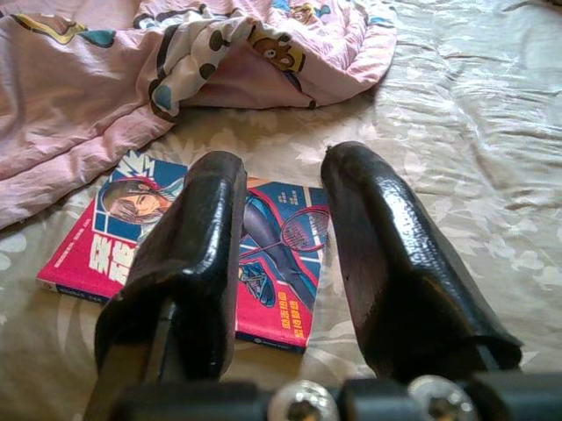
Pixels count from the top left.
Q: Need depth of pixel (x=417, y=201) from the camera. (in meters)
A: 0.072 meters, roughly.
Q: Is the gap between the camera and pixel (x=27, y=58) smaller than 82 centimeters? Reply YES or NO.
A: YES
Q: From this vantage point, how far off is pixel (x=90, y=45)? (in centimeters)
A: I'd say 35.2 centimeters.
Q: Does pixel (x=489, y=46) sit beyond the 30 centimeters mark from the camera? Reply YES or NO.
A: YES
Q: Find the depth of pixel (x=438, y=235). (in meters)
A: That's 0.068 meters.
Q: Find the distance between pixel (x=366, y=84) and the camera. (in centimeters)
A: It's about 43.6 centimeters away.
